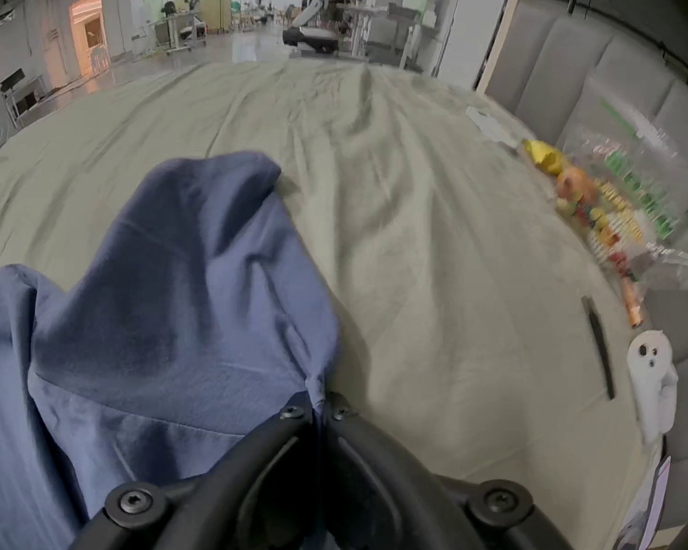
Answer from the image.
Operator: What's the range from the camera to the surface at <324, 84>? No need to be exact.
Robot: 358 millimeters
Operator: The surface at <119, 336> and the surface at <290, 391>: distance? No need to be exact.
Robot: 97 millimeters
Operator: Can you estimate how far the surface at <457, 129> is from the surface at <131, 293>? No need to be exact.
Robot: 437 millimeters
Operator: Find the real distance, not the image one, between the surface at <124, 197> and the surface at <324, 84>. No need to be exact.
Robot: 355 millimeters
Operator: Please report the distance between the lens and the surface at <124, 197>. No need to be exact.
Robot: 161 millimeters
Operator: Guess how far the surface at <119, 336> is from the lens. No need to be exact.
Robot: 100 millimeters
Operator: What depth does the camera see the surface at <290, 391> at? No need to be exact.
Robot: 109 millimeters
